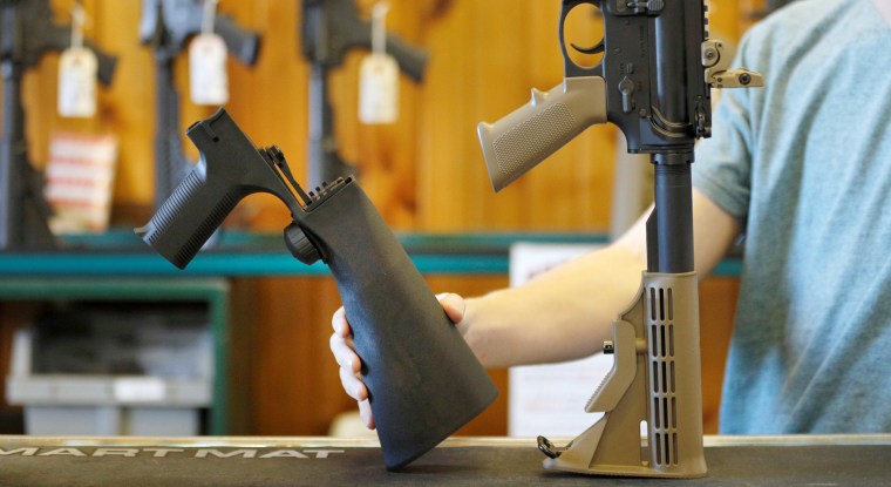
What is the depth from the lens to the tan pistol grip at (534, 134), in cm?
184.9
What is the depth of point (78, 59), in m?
4.101
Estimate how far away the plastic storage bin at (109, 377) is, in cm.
391.0
